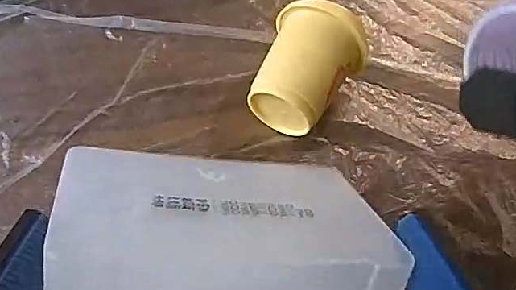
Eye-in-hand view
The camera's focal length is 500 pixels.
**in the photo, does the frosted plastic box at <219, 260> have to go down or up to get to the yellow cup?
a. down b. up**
b. up

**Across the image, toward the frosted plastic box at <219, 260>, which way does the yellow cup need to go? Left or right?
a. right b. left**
b. left

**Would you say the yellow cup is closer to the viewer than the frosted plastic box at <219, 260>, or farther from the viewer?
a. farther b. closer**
a. farther

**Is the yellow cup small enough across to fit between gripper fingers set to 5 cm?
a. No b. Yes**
b. Yes

